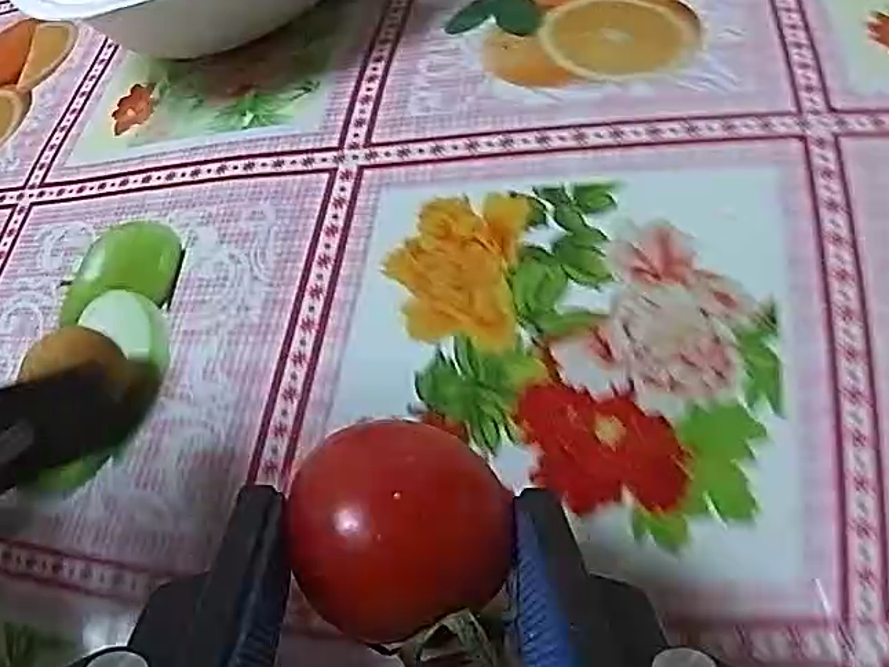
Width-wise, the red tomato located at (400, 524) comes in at 0.03 meters.
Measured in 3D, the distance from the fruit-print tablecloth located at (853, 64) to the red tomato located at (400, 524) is 0.18 meters.
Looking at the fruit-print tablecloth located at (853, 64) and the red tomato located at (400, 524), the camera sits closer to the red tomato.
